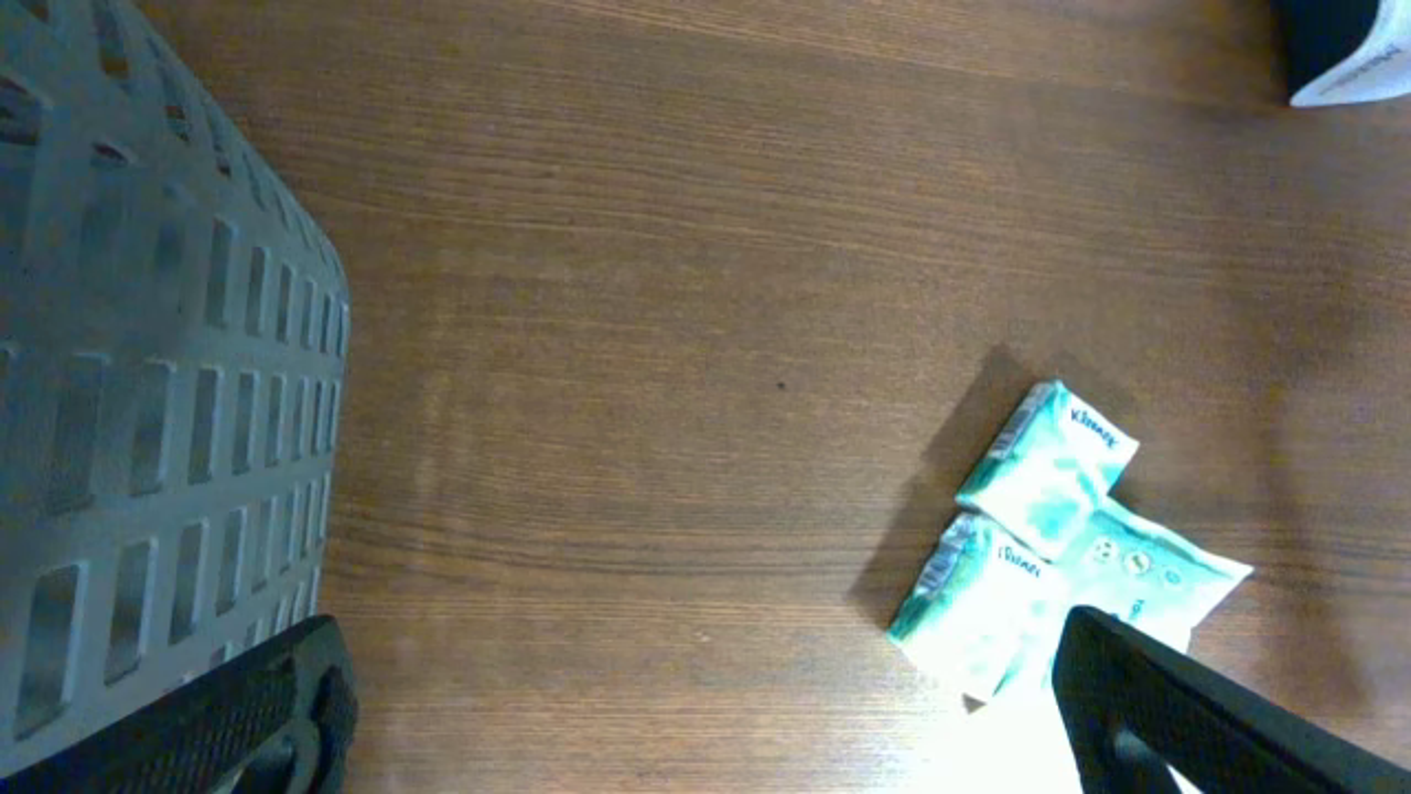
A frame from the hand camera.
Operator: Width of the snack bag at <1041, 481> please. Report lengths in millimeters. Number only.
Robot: 57
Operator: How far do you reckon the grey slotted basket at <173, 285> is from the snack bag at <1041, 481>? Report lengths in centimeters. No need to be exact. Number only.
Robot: 34
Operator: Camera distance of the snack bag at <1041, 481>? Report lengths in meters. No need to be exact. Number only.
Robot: 0.34
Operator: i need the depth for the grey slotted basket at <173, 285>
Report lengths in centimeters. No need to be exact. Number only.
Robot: 15
